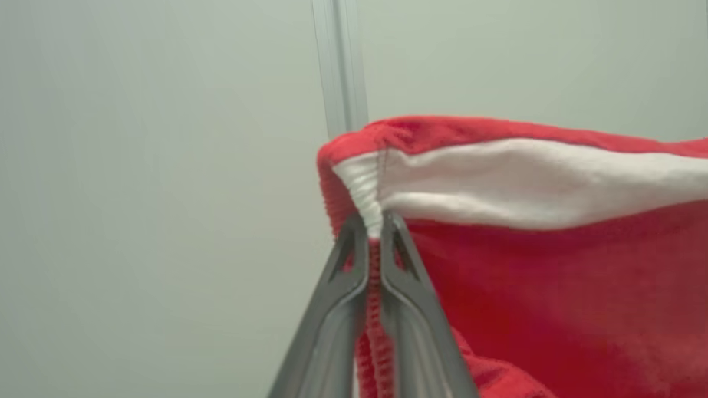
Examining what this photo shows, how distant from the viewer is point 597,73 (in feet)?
2.555

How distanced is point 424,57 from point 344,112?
0.176 m

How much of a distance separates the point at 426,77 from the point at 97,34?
0.471 metres

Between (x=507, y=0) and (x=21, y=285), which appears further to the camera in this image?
(x=507, y=0)

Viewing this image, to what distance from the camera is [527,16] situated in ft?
2.304

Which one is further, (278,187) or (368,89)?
(368,89)

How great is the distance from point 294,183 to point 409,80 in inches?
10.23

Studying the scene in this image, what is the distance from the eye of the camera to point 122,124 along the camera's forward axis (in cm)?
47.1

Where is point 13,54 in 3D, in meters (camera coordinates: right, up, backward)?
(-0.393, 0.167, -0.426)

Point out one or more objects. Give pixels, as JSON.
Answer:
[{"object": "red garment", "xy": [637, 310]}, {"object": "white band", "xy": [560, 178]}]

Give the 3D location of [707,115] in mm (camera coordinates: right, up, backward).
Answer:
(910, 216, -918)

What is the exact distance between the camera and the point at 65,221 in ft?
1.482

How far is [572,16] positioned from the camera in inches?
29.21

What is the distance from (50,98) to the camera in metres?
0.442

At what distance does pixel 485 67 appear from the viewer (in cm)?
67.6

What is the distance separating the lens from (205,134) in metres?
0.507

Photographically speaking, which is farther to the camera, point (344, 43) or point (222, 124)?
point (344, 43)

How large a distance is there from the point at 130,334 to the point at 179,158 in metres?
0.238
